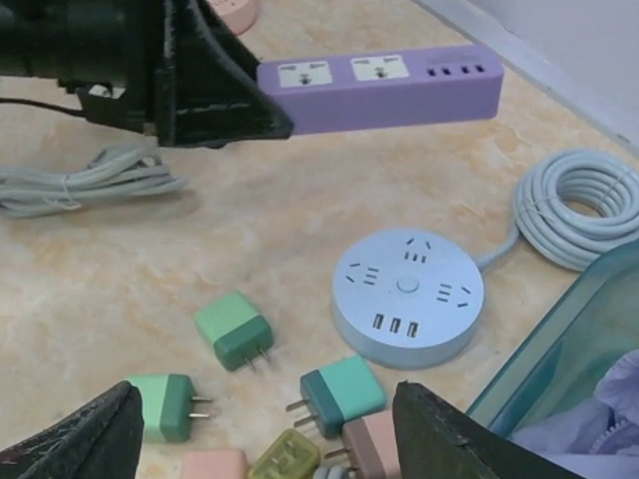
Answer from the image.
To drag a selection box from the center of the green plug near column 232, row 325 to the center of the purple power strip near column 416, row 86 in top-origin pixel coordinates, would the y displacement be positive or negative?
negative
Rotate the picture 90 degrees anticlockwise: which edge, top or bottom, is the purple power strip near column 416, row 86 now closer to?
top
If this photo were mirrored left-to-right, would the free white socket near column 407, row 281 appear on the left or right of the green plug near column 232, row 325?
left
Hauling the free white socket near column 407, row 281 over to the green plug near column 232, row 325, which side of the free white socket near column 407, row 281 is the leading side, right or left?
left
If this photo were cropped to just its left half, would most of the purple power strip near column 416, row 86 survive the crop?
no
